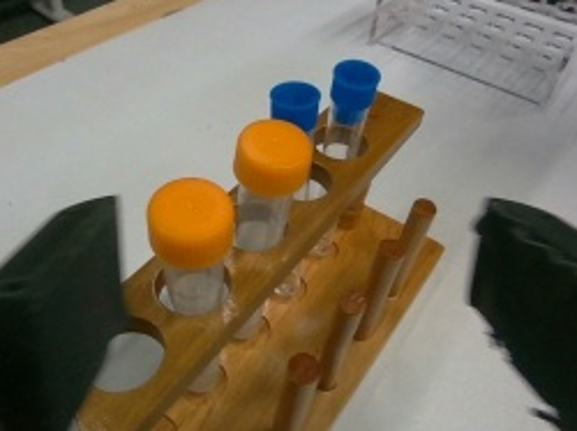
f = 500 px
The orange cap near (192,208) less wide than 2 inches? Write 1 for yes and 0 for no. 1
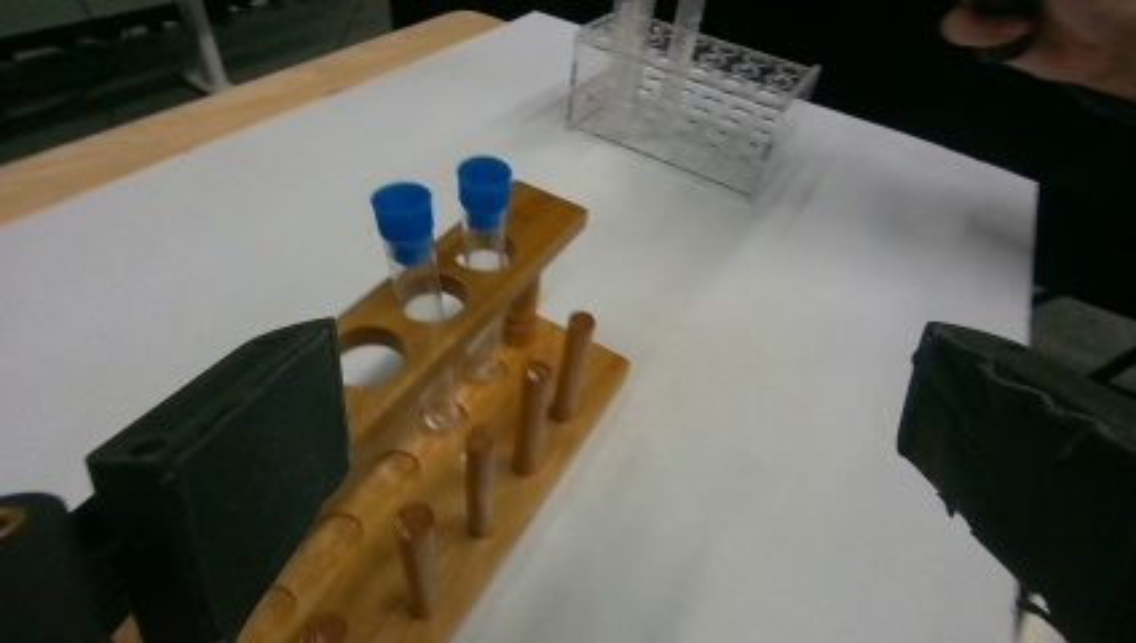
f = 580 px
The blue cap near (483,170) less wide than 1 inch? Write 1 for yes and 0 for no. 1
